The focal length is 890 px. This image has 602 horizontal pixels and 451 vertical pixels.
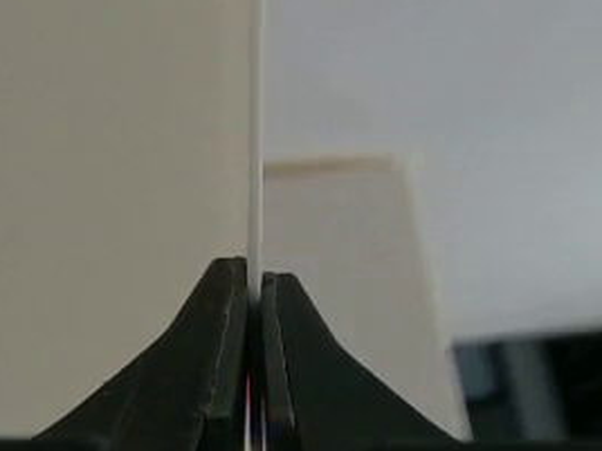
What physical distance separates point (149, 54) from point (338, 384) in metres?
0.149

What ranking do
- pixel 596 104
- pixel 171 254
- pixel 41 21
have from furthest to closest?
pixel 596 104 > pixel 171 254 > pixel 41 21

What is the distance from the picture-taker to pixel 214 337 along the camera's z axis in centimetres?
10.3

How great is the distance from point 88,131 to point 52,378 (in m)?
0.072

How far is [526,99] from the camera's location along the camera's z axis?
2.500 feet

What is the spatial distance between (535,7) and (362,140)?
0.214 m

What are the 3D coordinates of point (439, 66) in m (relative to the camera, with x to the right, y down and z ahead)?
(0.112, -0.130, 0.716)

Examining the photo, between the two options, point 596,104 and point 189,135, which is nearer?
point 189,135

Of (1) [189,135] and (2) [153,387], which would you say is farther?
(1) [189,135]

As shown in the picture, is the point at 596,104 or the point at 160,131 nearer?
the point at 160,131

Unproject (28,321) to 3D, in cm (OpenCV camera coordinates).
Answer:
(-7.5, 2.6, 24.2)

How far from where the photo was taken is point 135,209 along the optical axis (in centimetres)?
23.4

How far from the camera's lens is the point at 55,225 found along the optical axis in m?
0.234

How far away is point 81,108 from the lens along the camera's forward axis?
22.5 cm

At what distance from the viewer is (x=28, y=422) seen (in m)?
0.252

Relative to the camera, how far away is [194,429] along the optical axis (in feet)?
0.252

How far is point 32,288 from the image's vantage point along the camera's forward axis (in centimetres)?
23.9

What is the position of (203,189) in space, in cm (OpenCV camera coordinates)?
(-2.6, -1.0, 23.4)

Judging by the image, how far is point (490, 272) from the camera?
1081mm

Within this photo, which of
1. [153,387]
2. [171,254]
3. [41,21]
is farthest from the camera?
[171,254]

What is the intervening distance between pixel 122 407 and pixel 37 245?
0.161m

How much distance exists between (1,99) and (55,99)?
1.4 centimetres

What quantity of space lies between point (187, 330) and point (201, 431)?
3.1 cm
